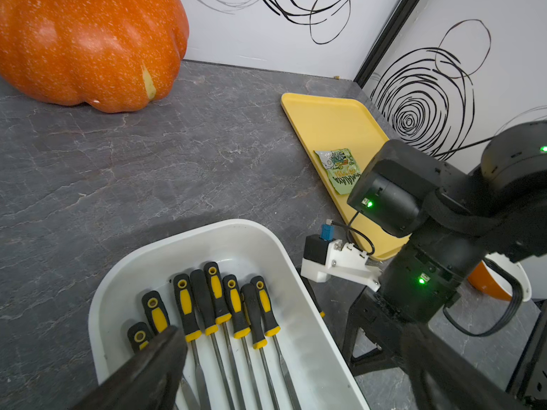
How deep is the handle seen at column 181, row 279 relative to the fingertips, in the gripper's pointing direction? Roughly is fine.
5 inches
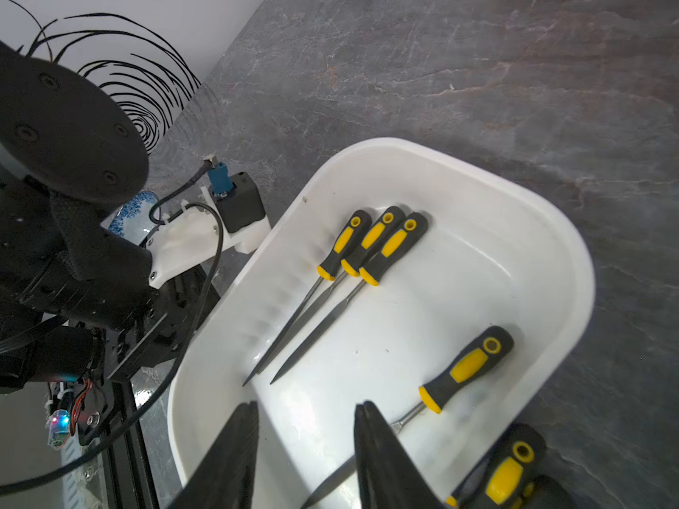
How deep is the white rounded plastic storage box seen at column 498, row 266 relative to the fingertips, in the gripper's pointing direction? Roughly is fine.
4 inches
